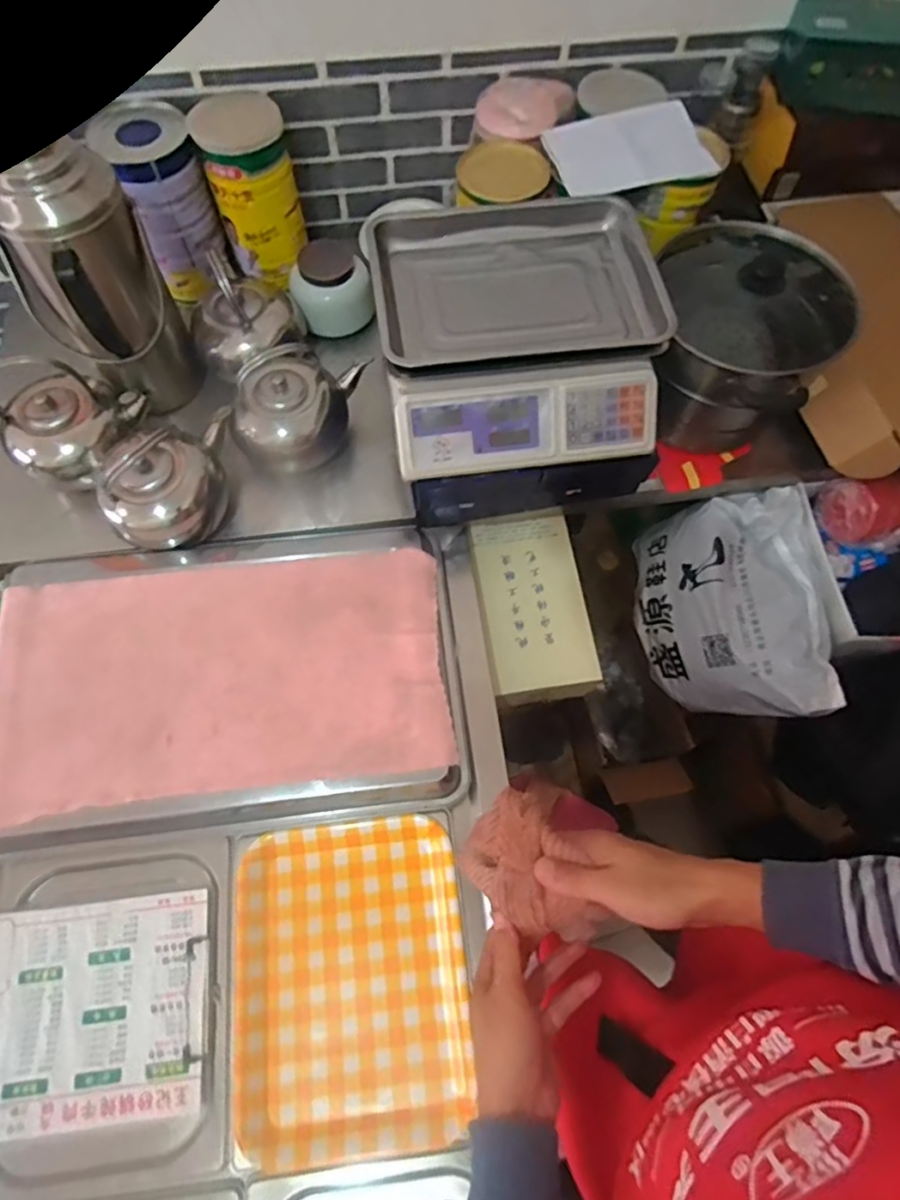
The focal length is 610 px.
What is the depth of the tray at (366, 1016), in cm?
69.2
